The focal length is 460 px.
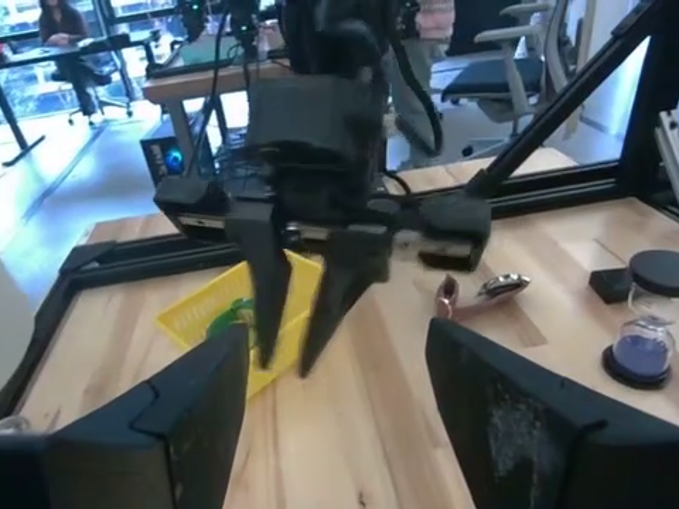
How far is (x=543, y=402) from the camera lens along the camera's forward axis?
68mm

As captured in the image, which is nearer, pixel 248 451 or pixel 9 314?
pixel 9 314

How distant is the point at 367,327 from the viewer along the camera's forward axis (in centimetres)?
45.3

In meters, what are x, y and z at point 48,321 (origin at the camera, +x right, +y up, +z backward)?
(-0.325, -0.075, -0.483)

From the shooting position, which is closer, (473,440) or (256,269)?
(473,440)

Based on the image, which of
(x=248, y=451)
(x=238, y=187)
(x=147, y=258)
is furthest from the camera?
(x=147, y=258)

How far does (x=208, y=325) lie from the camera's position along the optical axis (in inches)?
17.47

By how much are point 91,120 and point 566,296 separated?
458.0 cm

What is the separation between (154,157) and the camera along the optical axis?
234.7 cm

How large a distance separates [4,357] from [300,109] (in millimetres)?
174

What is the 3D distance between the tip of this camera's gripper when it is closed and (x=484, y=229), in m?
0.138

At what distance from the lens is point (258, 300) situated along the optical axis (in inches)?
9.32

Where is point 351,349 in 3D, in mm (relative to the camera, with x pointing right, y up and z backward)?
(10, -89, -429)

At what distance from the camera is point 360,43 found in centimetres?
23.5

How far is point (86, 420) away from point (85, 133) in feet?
15.621

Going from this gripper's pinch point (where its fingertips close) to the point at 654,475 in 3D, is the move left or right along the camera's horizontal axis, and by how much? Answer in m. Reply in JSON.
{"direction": "right", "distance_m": 0.032}

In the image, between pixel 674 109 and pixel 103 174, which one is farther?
pixel 103 174

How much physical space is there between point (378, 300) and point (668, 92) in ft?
1.324

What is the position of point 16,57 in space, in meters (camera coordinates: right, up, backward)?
(-2.528, 1.547, -3.359)

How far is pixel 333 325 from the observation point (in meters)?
0.232

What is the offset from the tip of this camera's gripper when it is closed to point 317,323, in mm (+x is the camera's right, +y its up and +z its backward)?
(-12, -14, -120)

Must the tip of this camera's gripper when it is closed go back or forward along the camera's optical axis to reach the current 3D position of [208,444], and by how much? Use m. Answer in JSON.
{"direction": "back", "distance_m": 0.038}

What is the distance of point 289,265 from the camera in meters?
0.257

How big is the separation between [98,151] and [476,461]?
13.902 feet

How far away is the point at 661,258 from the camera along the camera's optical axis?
0.342 meters

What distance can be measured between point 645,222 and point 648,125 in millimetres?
114

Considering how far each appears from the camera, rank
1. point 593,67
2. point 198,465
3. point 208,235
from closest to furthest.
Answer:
1. point 198,465
2. point 208,235
3. point 593,67
